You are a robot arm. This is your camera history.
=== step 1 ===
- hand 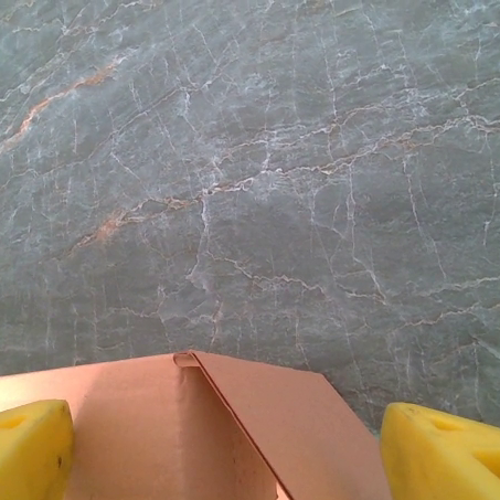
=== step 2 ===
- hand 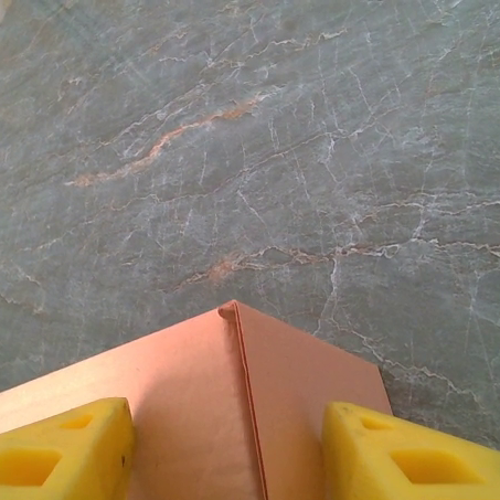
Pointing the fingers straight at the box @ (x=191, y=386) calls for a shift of one centimetre to the left and one centimetre up.
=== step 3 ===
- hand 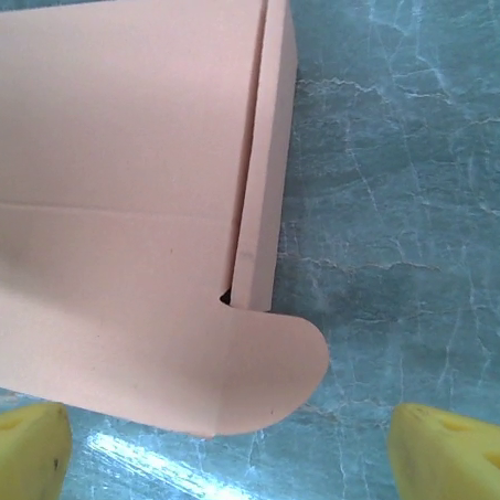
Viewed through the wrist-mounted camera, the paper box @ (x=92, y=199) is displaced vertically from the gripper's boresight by three centimetres up.
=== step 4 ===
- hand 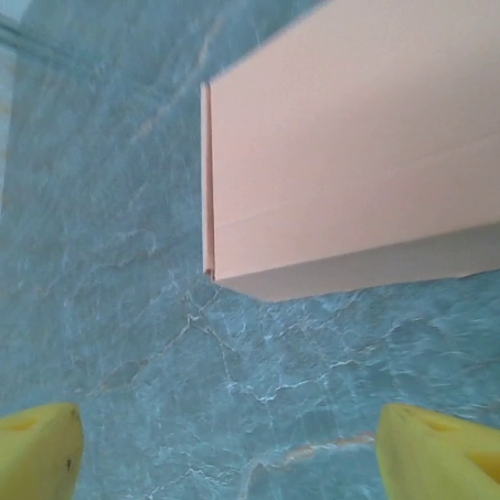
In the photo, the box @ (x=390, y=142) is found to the right of the gripper.
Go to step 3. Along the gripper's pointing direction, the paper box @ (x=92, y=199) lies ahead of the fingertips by seven centimetres.
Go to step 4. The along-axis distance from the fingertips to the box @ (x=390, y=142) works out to eight centimetres.
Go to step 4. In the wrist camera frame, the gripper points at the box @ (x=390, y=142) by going up.
